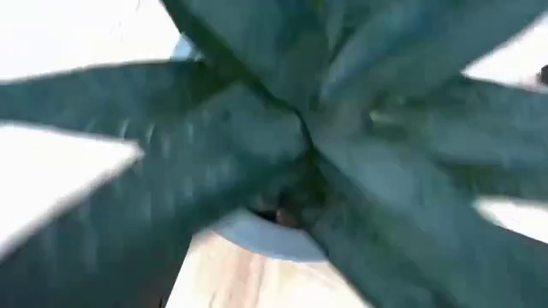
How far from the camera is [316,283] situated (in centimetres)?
15.5

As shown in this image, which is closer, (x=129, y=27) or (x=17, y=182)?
(x=17, y=182)

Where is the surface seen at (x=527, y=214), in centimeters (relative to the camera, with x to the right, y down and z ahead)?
(16.3, 3.9, 17.6)

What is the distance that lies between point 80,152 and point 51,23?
0.102 metres

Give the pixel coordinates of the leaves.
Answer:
(258, 128)

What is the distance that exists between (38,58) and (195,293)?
0.602 feet

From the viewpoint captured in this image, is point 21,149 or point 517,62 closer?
point 21,149

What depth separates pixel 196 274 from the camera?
151 mm

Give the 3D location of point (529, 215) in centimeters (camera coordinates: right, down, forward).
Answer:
(16.5, 4.0, 17.6)

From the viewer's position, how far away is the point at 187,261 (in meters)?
0.153

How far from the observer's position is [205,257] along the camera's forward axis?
154 mm

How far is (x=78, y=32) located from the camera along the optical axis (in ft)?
0.628

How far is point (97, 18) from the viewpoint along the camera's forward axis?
0.196 meters

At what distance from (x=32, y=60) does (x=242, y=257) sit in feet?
0.621

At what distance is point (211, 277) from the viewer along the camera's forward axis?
151 mm

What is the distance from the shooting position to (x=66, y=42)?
189 mm

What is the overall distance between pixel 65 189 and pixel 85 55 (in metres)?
0.092
